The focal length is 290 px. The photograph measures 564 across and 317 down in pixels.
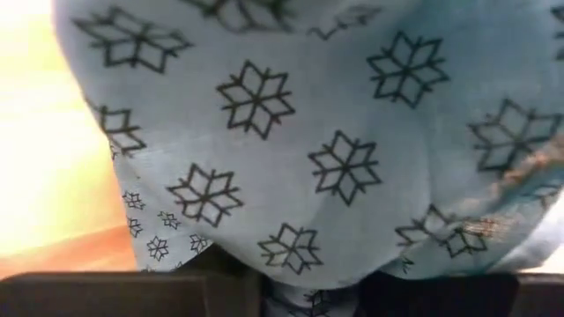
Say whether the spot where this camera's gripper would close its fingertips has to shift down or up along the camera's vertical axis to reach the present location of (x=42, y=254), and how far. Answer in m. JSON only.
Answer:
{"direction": "down", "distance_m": 0.021}

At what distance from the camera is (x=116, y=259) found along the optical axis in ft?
0.428

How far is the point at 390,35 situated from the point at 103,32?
4.9cm

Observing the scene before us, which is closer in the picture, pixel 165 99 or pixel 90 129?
pixel 165 99

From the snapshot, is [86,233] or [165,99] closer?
[165,99]

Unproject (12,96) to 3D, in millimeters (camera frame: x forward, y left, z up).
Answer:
(110, 106, 25)

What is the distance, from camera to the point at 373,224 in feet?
0.179

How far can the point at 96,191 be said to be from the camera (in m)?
0.124

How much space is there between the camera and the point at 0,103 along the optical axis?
0.357 feet

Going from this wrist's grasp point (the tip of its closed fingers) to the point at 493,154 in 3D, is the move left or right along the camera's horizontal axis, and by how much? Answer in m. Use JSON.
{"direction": "right", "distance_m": 0.026}

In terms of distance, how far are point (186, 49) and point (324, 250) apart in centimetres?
4.6

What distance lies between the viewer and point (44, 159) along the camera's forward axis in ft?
0.381

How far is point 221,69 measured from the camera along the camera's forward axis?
0.050 metres

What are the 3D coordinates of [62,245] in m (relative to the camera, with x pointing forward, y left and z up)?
(0.123, 0.097, -0.037)

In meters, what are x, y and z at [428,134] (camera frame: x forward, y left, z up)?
(0.050, -0.026, 0.005)

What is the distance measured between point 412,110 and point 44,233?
0.148 meters

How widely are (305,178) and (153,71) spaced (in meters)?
0.033

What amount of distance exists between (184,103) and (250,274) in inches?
1.48

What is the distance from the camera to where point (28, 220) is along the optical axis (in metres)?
0.117

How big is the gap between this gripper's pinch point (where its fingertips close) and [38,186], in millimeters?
113

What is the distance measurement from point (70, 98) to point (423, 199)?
135 millimetres

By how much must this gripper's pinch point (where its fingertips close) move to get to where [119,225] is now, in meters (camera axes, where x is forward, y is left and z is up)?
(0.019, 0.085, -0.011)

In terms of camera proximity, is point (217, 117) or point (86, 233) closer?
point (217, 117)

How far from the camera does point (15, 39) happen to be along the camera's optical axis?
0.108 m

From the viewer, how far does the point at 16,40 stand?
10.8 centimetres
